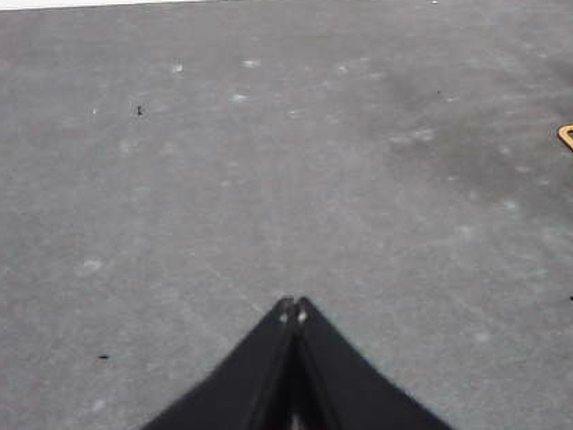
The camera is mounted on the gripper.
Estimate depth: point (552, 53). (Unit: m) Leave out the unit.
0.552
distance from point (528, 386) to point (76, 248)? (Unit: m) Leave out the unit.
0.234
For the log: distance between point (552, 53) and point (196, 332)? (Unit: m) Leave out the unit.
0.429
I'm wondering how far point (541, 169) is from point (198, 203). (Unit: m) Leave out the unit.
0.218
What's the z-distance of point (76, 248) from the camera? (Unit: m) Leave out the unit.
0.342
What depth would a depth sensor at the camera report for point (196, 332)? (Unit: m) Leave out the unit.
0.291
